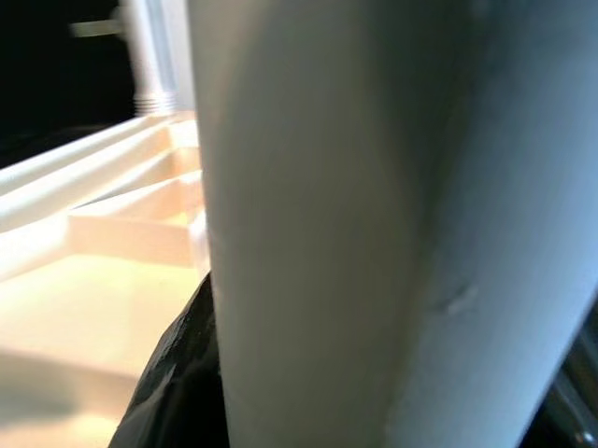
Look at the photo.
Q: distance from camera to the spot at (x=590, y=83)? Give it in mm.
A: 48
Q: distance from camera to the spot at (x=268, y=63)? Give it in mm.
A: 53
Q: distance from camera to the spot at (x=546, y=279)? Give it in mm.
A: 57
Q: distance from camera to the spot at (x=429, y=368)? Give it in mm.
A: 60
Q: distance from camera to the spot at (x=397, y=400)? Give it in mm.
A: 63
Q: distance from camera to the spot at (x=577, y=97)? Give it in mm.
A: 48
